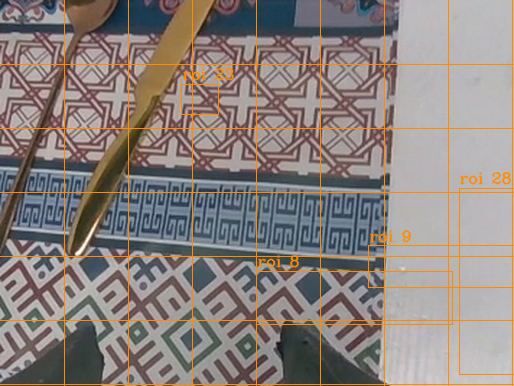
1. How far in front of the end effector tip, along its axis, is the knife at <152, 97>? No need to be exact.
8in
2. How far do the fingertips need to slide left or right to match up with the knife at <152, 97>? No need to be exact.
left 1in
